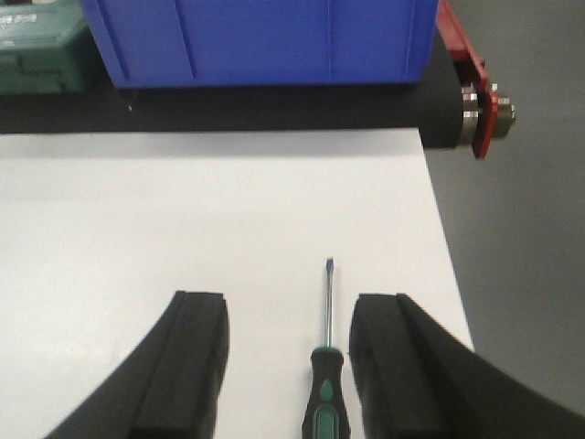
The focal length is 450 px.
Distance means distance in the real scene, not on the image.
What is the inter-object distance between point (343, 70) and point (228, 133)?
17.8cm

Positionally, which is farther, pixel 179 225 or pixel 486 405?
pixel 179 225

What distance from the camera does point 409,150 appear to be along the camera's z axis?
1.868 feet

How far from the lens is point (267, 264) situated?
44.3 centimetres

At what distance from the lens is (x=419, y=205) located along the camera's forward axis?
0.492 metres

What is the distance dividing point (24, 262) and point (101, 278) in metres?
0.094

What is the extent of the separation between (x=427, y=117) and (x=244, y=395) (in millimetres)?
426

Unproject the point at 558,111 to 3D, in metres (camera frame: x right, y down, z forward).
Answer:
(1.104, -0.391, 1.908)

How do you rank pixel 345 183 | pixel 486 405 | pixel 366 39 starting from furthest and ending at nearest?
1. pixel 366 39
2. pixel 345 183
3. pixel 486 405

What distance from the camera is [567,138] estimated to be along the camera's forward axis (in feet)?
5.760

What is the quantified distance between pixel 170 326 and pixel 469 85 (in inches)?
25.04

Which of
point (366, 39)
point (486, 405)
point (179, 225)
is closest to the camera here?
point (486, 405)

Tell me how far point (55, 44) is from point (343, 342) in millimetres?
560

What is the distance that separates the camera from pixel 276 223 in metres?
0.486

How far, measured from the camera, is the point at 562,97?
1.988 meters

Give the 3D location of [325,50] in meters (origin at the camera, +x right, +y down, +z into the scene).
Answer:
(0.043, -0.202, 0.595)

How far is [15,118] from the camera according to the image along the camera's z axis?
26.34 inches

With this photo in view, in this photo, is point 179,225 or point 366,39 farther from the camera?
point 366,39

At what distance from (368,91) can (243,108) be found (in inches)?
6.88

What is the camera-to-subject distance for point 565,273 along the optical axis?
128.5 cm

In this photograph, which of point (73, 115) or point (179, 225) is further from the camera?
point (73, 115)

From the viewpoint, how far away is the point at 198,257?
45.7 centimetres

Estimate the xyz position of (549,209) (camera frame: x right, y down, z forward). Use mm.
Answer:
(827, 16, 1474)
